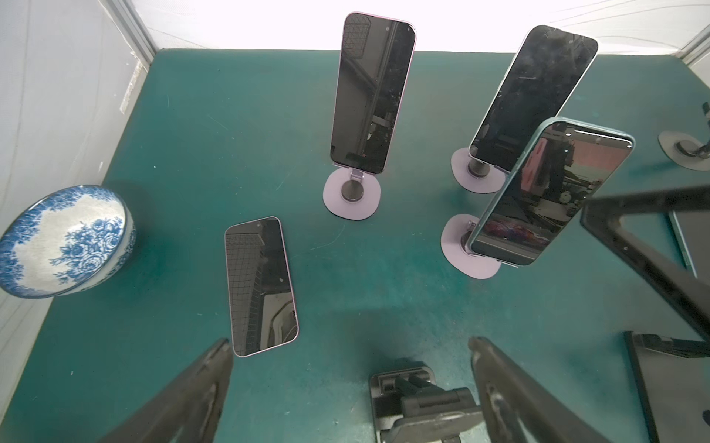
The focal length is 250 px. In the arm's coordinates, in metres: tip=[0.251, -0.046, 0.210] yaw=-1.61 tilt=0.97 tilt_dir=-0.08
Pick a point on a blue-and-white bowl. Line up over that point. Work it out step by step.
Blue-and-white bowl: pixel (65, 242)
Going straight down, the gripper lands at: (341, 356)
Error right in the picture ~ -0.330 m
Error up in the picture ~ 0.112 m
Picture right, in the arm's axes = (cos(yaw), sin(yaw)) = (cos(-1.61), sin(-1.61)) = (-0.039, -0.999)
Picture up, in the arm's axes = (-sin(yaw), cos(yaw)) = (0.999, -0.039)
Move = error right * picture right + error up * picture up = -0.330 * (-0.039, -0.999) + 0.112 * (0.999, -0.039) = (0.125, 0.325) m
New position = tip + move = (0.251, -0.046) + (0.125, 0.325) = (0.376, 0.279) m
Distance to move = sqrt(0.125**2 + 0.325**2) = 0.348 m
Lined up to begin with (within 0.02 m)? 0.348 >= 0.02, so no
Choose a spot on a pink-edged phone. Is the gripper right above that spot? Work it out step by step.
Pink-edged phone: pixel (372, 91)
Going straight down, the gripper lands at: (341, 356)
Error right in the picture ~ 0.022 m
Error up in the picture ~ 0.197 m
Picture right, in the arm's axes = (cos(yaw), sin(yaw)) = (cos(-1.61), sin(-1.61)) = (-0.039, -0.999)
Picture up, in the arm's axes = (-sin(yaw), cos(yaw)) = (0.999, -0.039)
Move = error right * picture right + error up * picture up = 0.022 * (-0.039, -0.999) + 0.197 * (0.999, -0.039) = (0.196, -0.030) m
New position = tip + move = (0.251, -0.046) + (0.196, -0.030) = (0.447, -0.076) m
Distance to move = sqrt(0.196**2 + (-0.030)**2) = 0.198 m
Lined up (within 0.02 m)? 0.198 >= 0.02, so no
